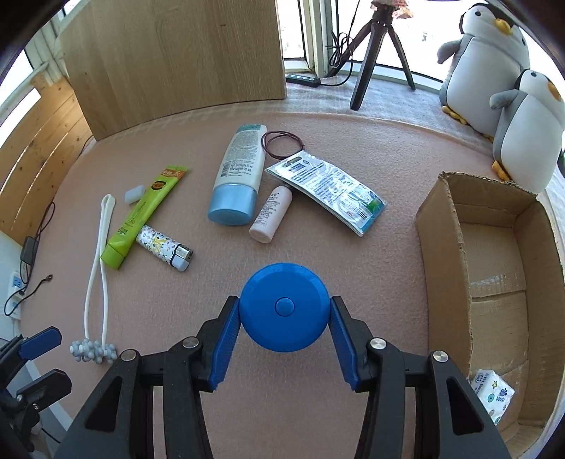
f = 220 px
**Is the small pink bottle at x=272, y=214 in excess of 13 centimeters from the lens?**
yes

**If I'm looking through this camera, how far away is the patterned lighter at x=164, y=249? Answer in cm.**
Seen from the camera, the patterned lighter at x=164, y=249 lies at a depth of 19.2 centimeters.

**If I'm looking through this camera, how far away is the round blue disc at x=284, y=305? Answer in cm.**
The round blue disc at x=284, y=305 is at a depth of 10.4 centimeters.

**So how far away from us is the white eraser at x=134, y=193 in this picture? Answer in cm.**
From the viewpoint of this photo, the white eraser at x=134, y=193 is 23.6 centimeters away.

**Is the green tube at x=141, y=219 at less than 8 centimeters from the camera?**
no

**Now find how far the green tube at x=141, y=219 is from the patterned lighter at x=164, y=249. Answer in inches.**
The straight-line distance between the patterned lighter at x=164, y=249 and the green tube at x=141, y=219 is 2.3 inches.

